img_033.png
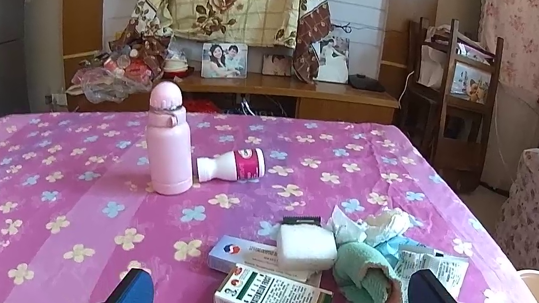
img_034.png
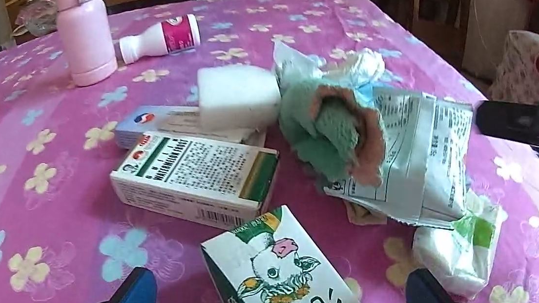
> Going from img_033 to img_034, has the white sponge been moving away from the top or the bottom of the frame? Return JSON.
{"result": "the bottom"}
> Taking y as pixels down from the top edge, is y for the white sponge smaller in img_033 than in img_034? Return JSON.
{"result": "no"}
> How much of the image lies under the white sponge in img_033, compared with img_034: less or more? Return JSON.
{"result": "less"}
